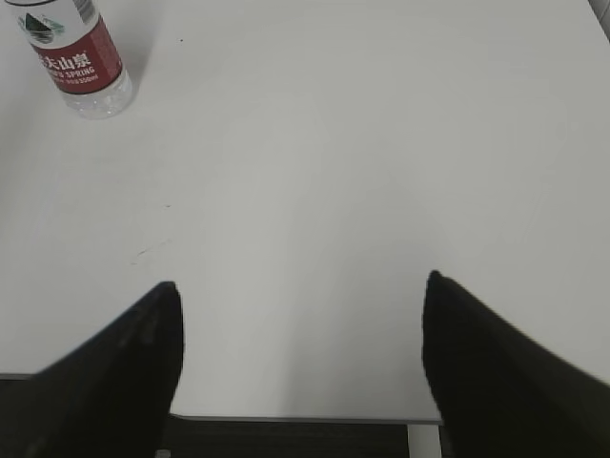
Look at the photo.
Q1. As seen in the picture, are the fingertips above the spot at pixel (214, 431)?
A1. yes

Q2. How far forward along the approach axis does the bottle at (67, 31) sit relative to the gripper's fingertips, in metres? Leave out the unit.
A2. 0.31

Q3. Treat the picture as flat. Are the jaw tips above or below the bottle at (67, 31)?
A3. below

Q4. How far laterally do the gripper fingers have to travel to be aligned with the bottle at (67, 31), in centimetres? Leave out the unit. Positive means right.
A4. -18

